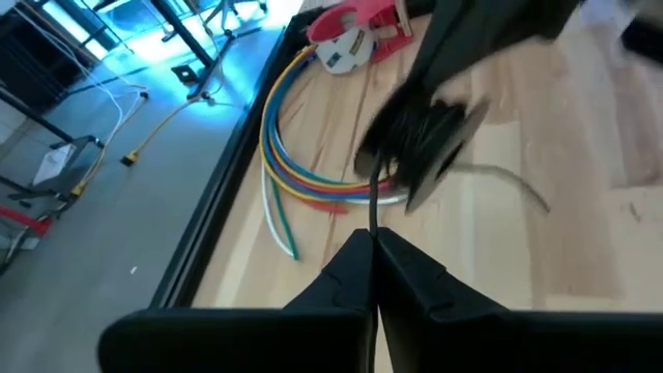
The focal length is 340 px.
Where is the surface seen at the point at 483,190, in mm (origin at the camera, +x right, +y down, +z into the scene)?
(127, 0, 285)

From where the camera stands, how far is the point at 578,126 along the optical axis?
281 mm

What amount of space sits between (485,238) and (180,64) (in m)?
3.149

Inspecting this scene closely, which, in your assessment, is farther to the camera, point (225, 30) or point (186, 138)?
point (225, 30)

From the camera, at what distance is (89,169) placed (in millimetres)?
2617

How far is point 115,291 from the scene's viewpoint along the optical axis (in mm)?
1681

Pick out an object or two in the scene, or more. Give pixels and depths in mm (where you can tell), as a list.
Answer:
- coil (421, 145): 144 mm
- strand (374, 197)

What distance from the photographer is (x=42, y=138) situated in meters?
3.119

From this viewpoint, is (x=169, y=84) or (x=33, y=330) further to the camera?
(x=169, y=84)

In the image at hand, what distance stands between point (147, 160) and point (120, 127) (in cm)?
80.8

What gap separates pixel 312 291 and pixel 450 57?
13.5cm

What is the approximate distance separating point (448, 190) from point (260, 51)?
2.667 m

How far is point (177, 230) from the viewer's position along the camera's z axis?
69.11 inches

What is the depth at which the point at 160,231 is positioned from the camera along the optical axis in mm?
1812

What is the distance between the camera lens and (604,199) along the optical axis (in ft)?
0.792

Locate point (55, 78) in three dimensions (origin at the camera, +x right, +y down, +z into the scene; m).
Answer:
(-3.021, -1.207, 3.589)

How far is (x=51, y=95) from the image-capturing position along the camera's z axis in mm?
3573

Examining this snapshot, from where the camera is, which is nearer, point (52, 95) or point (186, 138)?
point (186, 138)
